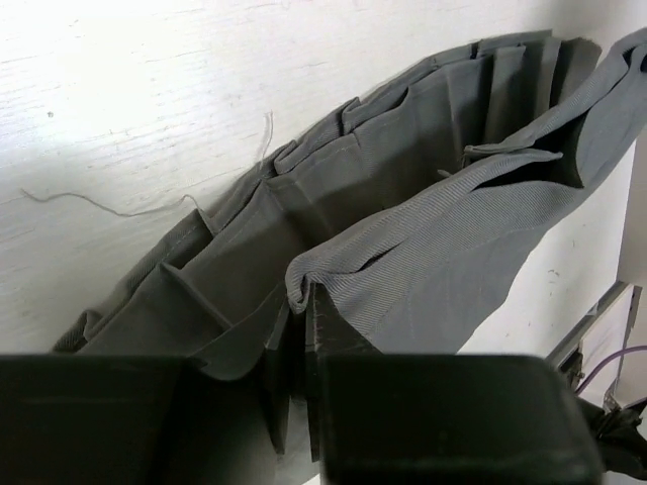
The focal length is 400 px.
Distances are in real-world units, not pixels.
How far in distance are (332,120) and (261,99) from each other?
0.150 ft

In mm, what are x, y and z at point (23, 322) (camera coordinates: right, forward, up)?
(-120, 161, -31)

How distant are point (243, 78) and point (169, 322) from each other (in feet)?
0.406

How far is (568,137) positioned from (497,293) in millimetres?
162

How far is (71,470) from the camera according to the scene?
2.9cm

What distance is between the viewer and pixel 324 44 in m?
0.217

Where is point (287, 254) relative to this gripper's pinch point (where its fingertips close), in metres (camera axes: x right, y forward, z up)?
(-0.010, 0.072, 0.012)

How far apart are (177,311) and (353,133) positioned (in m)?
0.141

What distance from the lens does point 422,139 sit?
10.73 inches

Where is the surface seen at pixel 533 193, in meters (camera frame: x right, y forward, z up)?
(0.127, 0.230, 0.031)

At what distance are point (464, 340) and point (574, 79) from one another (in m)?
0.241

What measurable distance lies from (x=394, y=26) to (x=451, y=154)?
9.7 centimetres

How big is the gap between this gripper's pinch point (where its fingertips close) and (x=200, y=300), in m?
0.065

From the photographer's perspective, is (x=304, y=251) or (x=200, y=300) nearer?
(x=200, y=300)

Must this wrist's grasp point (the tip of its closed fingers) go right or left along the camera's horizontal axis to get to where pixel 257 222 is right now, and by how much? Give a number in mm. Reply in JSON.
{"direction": "left", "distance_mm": 25}

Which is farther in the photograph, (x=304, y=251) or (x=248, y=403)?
(x=304, y=251)

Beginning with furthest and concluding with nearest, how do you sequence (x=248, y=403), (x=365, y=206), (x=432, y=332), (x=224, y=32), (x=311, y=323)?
(x=432, y=332) > (x=365, y=206) > (x=224, y=32) > (x=311, y=323) > (x=248, y=403)

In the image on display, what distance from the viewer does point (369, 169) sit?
24.9 centimetres

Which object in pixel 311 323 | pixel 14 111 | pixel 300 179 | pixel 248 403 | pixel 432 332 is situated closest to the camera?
pixel 248 403

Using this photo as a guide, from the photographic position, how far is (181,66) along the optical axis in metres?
0.176

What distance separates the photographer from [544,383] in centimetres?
3.2

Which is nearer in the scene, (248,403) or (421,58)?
(248,403)

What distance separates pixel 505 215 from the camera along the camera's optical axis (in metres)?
0.230

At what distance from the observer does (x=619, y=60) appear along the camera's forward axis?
248 mm

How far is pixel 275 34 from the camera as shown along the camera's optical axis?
0.652 feet

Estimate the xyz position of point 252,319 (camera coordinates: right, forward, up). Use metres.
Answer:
(-0.017, 0.103, -0.019)

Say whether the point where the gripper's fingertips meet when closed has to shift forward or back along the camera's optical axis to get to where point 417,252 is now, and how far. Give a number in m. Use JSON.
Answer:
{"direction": "forward", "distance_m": 0.052}
